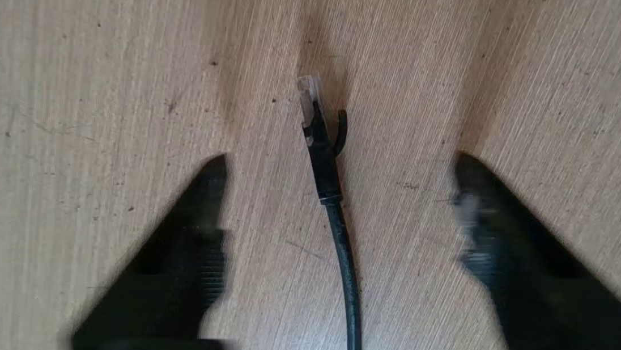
depth of the spot at [66, 268] ... 15 centimeters
the spot at [314, 143] depth ... 12 centimeters
distance from the spot at [66, 268] to the spot at [620, 141] ... 21 centimeters
the spot at [620, 141] range from camera ... 12 centimeters
the spot at [269, 337] depth ... 15 centimeters
less depth (the spot at [561, 130] vs the spot at [11, 130]) ... the spot at [561, 130]
the spot at [544, 152] z-depth ... 12 centimeters
